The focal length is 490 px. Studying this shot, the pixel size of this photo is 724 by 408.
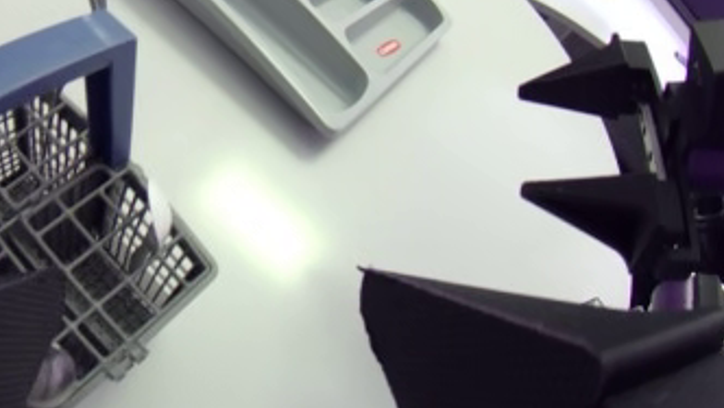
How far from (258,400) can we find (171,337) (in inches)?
2.82

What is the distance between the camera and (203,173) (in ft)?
1.156

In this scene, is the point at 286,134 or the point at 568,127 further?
the point at 568,127

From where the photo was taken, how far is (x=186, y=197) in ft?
1.105

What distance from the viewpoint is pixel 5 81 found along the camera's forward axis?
0.096 meters

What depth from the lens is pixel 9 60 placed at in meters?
0.099

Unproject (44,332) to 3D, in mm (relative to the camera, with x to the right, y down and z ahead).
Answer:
(-63, 29, 84)

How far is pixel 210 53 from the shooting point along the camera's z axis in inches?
15.87

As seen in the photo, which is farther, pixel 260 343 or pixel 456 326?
pixel 260 343

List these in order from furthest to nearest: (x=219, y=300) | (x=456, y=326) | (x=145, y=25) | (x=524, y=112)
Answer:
(x=524, y=112)
(x=145, y=25)
(x=219, y=300)
(x=456, y=326)

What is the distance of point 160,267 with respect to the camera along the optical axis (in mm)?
200

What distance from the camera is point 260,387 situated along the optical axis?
30.9cm

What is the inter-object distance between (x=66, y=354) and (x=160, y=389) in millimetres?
129

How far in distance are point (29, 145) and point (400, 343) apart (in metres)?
0.183

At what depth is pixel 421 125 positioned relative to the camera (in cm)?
50.0

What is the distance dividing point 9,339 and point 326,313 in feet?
0.968

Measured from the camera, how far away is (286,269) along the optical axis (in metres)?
0.356

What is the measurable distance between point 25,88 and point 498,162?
501mm

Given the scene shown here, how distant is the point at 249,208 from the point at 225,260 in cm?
4.7

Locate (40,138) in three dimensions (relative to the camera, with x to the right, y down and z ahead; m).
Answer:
(-0.143, -0.028, 0.186)

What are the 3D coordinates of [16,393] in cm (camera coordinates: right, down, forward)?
(-6.1, 3.9, 7.2)

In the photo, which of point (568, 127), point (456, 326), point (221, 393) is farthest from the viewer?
point (568, 127)
